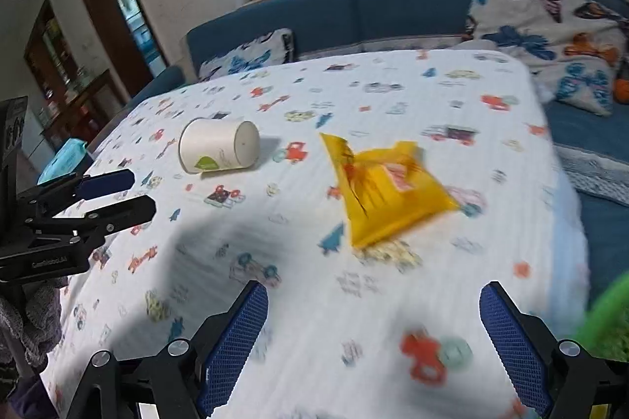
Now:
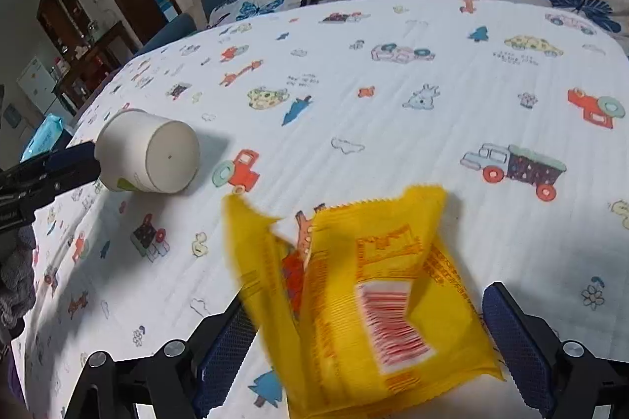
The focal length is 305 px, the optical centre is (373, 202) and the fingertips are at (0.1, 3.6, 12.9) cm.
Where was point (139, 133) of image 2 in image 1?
[224, 127]
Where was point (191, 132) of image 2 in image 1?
[256, 130]
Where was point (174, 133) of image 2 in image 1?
[247, 129]
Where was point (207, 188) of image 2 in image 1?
[269, 164]
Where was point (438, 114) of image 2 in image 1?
[407, 115]
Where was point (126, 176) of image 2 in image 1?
[210, 154]
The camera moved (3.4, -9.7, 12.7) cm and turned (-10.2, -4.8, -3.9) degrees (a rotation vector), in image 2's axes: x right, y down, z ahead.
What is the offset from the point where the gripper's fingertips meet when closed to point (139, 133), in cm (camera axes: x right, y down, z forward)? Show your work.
Same point in image 1: (224, 127)
Lens distortion: too large to triangulate
Depth by eye ≈ 16.4 cm
Right of the camera ≈ -16.5 cm
Down from the camera ≈ -4.9 cm
From the fingertips = (right, down, depth) − fingertips = (-16.5, -4.9, 16.4) − (0.1, 3.6, 12.9) = (-16.6, -8.5, 3.5) cm
If I closed now, would that point be between the fingertips? no
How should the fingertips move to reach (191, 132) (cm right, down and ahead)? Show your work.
Same point in image 1: (256, 130)
Lens distortion: too large to triangulate
Depth by eye ≈ 19.2 cm
Right of the camera ≈ -13.4 cm
Down from the camera ≈ -5.2 cm
From the fingertips = (right, down, depth) − fingertips = (-13.4, -5.2, 19.2) − (0.1, 3.6, 12.9) = (-13.5, -8.8, 6.3) cm
If I closed now, would that point be between the fingertips? no
